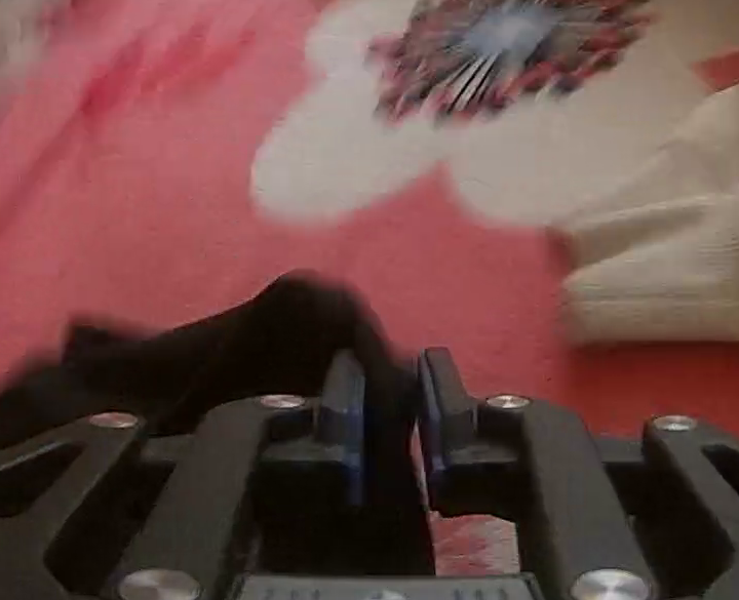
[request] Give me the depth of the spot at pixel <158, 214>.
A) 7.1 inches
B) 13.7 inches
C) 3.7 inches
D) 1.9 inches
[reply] B
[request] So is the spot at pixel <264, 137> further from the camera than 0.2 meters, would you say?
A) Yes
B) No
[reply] A
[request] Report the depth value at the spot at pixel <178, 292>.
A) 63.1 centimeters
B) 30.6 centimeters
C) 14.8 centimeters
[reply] B
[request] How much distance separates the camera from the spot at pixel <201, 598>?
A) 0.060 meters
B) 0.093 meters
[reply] A
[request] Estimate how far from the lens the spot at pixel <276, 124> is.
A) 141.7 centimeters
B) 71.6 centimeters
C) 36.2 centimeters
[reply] C
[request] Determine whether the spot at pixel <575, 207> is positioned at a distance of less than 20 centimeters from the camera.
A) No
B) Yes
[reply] A
